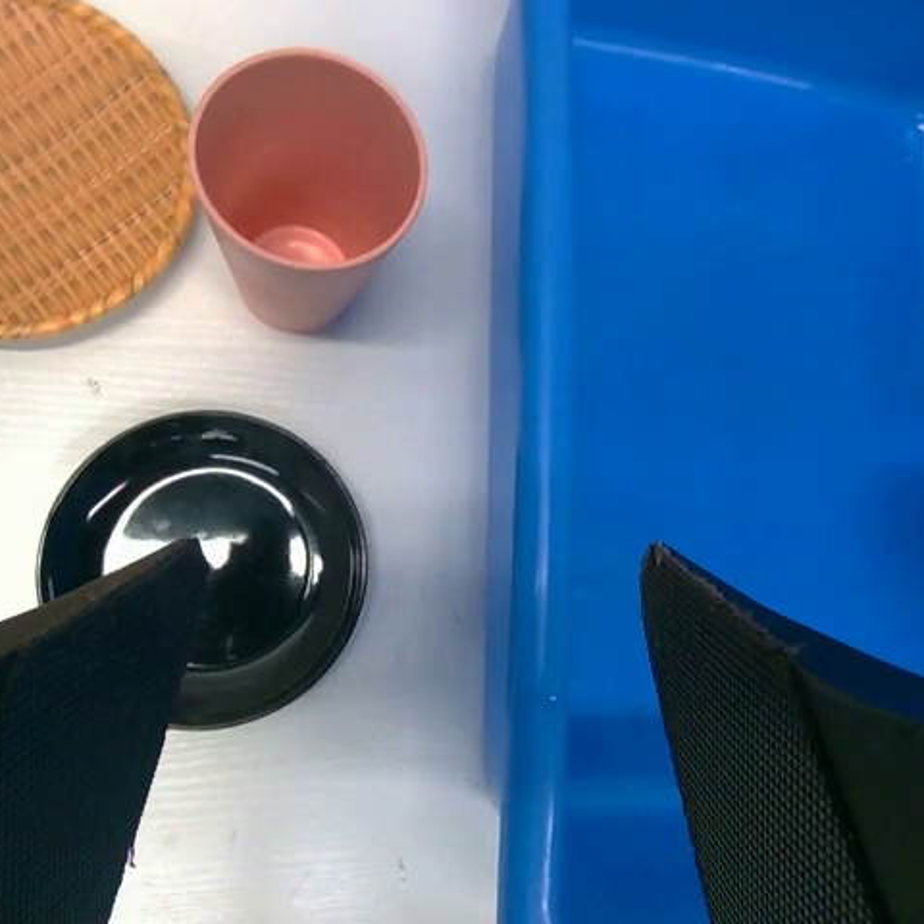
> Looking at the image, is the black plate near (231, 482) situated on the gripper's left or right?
left
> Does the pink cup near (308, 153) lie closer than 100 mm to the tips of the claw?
nope
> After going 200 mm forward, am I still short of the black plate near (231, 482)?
nope
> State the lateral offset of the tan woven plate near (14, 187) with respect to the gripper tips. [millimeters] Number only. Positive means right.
-203
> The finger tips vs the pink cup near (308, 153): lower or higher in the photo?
lower
